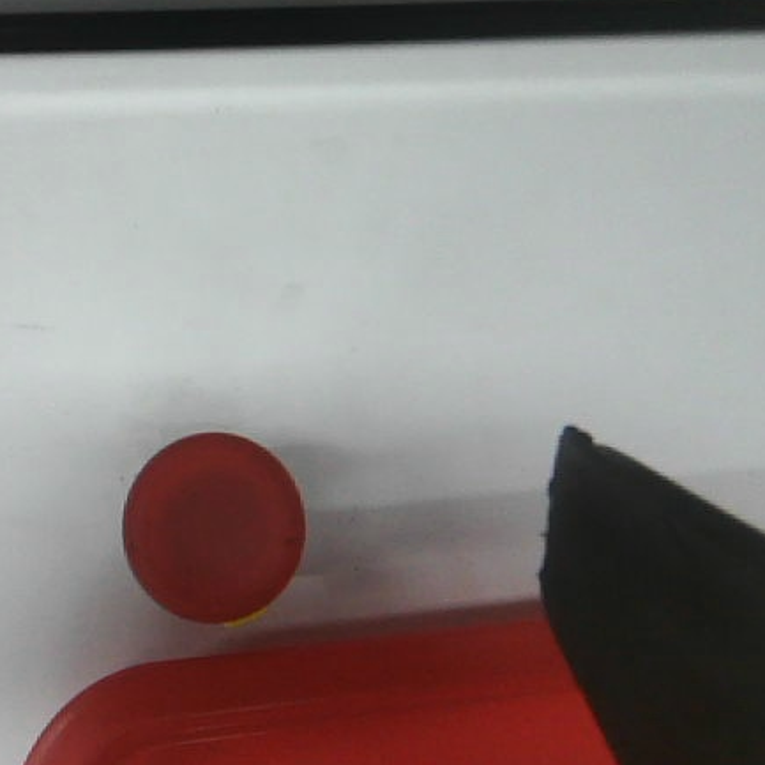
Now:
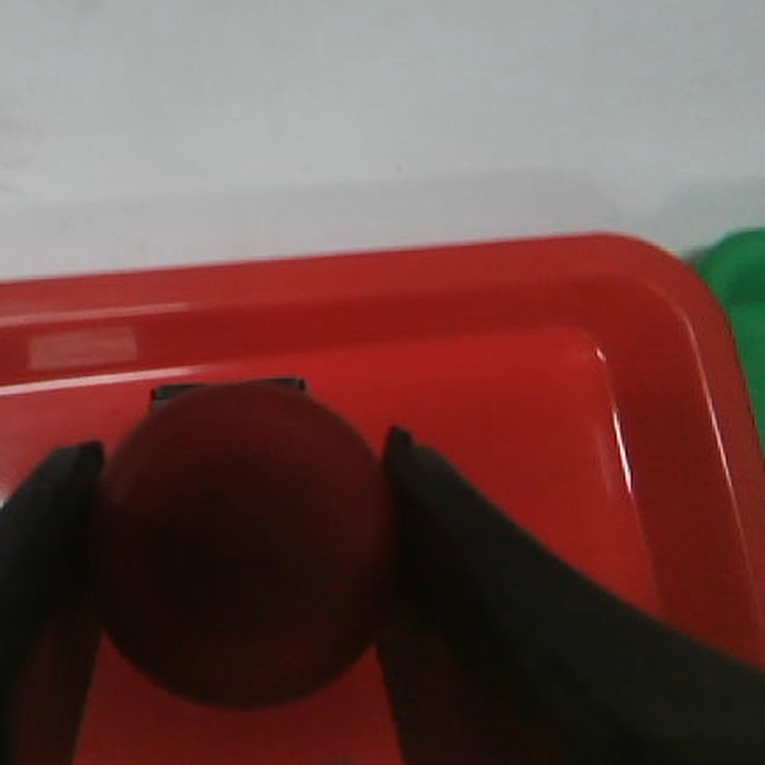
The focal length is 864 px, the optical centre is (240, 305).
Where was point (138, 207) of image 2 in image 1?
[362, 519]
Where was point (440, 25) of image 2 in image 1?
[676, 301]
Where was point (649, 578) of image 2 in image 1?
out of view
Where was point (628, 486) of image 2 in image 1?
out of view
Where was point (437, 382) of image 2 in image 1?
hidden
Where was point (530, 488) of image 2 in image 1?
out of view
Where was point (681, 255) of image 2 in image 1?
out of view
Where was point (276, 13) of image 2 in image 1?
[499, 293]
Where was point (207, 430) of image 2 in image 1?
moved
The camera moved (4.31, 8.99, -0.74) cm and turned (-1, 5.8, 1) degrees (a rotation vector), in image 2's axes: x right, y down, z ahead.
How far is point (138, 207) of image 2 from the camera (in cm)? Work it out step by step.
Same point in image 1: (362, 519)
Lens distortion: small
Without the rotation = (362, 519) rotated by (1, -5.8, -1) degrees = (277, 500)
Shift in y = 500 - 207 = 293 px
Pixels from centre = 500 - 305 = 195 px
Depth = (focal length * move down - pixels from centre * move ahead) / shift = (864 * 8.99 - 195 * (-0.74)) / 293 = (7767.36 - (-144.3)) / 293 = 7911.66 / 293 = 27.0 cm
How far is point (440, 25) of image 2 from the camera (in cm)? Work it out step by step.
Same point in image 1: (676, 301)
Lens distortion: small
Without the rotation = (676, 301) rotated by (1, -5.8, -1) degrees = (571, 280)
Shift in y = 280 - 25 = 255 px
Pixels from centre = 280 - 305 = -25 px
Depth = (focal length * move down - pixels from centre * move ahead) / shift = (864 * 8.99 - (-25) * (-0.74)) / 255 = (7767.36 - 18.5) / 255 = 7748.86 / 255 = 30.4 cm
